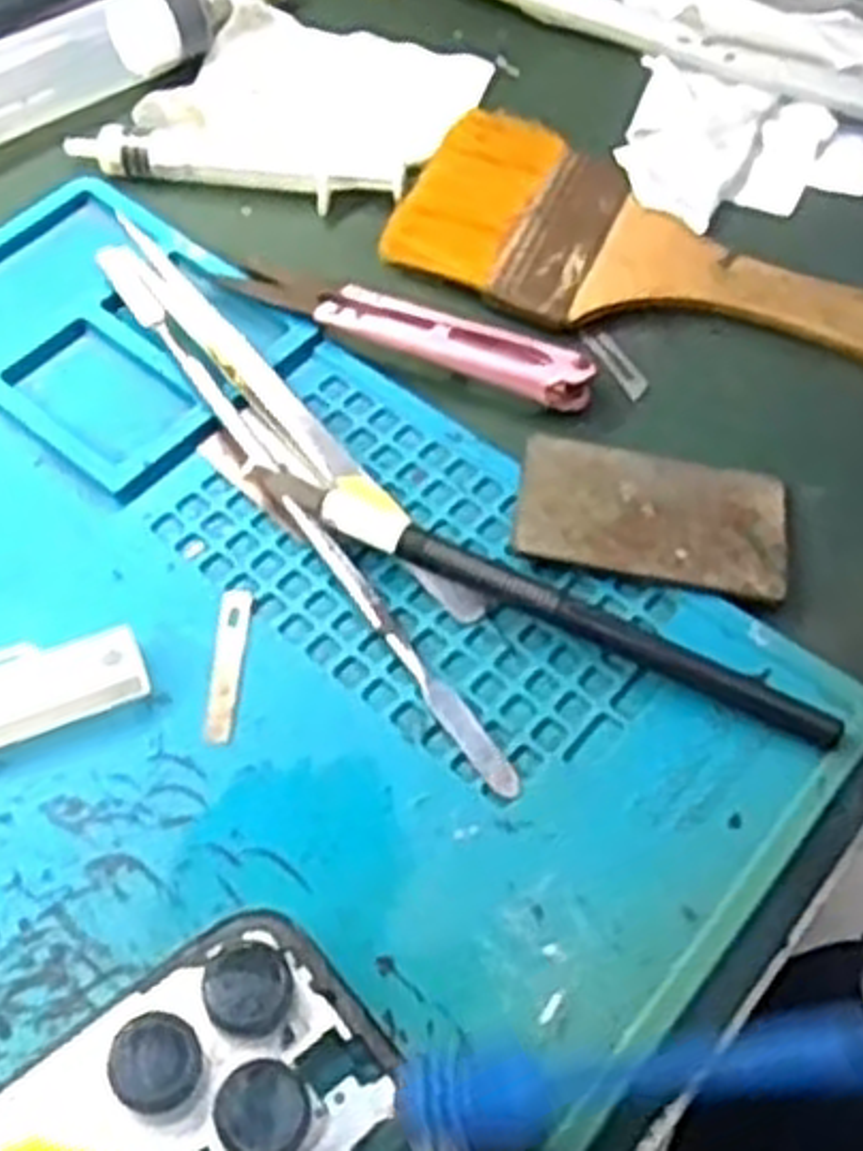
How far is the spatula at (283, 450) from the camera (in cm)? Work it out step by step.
Edges: (118, 246), (518, 793)
True size across the view ≈ 15.3 cm
Size in the image = √((518 - 118)² + (793 - 246)²) = 678 px
Focal length ≈ 1400 px
Distance from the camera = focal length × true size / size in the image = 1400 × 15.3 / 678 = 31.6 cm
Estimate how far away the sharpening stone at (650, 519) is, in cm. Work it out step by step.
Edges: (517, 494), (788, 543)
True size across the view ≈ 6.2 cm
Size in the image = √((788 - 517)² + (543 - 494)²) = 275 px
Distance from the camera = focal length × true size / size in the image = 1400 × 6.2 / 275 = 31.6 cm
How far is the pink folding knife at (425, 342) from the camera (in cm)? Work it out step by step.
Edges: (208, 272), (590, 399)
True size across the view ≈ 10.0 cm
Size in the image = √((590 - 208)² + (399 - 272)²) = 403 px
Distance from the camera = focal length × true size / size in the image = 1400 × 10.0 / 403 = 34.7 cm
